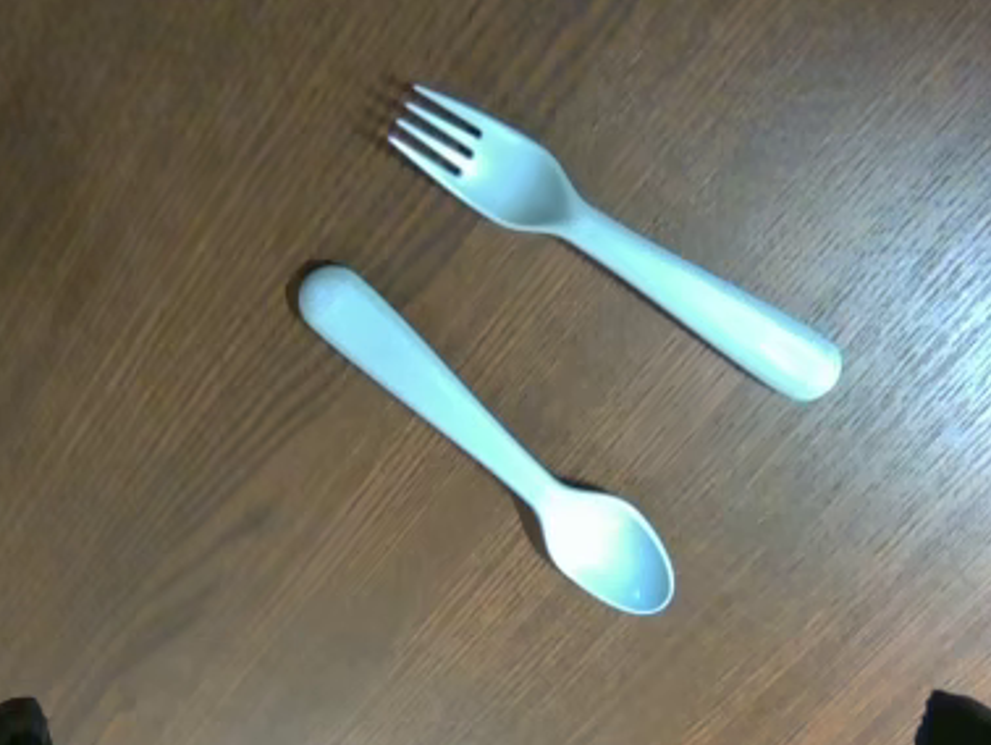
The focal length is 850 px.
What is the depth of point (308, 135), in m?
0.252
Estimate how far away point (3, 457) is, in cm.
28.5
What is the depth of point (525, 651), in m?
0.314
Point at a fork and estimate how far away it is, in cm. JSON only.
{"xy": [486, 161], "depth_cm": 25.0}
